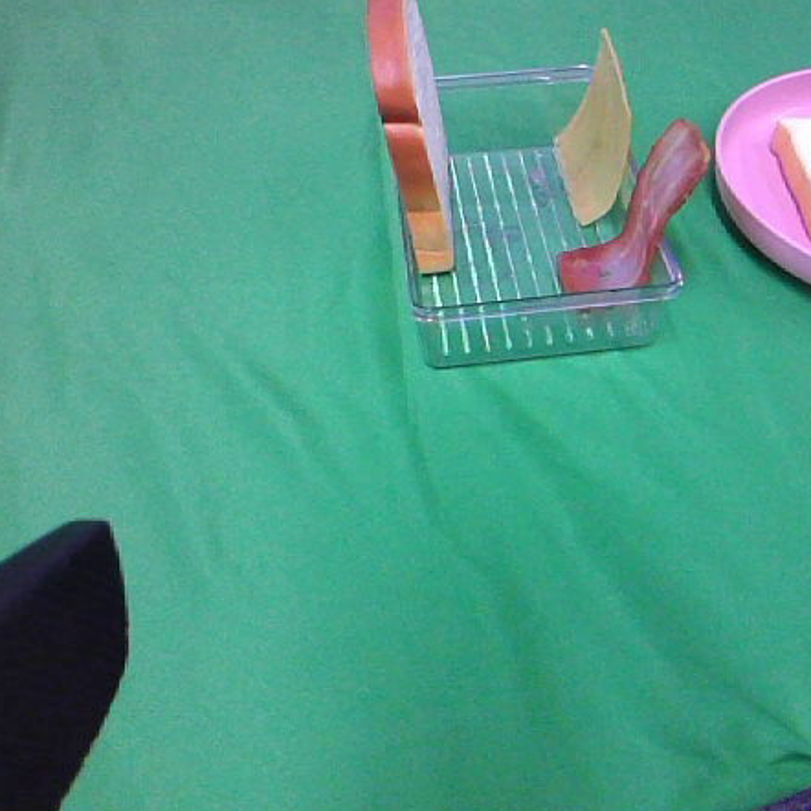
### Suppose a check flags an error unless the bacon sits right of the gripper from the camera's view. Would the check pass?
yes

### When listing objects in order starting from the image's left edge, does the bacon come after or before the gripper?
after

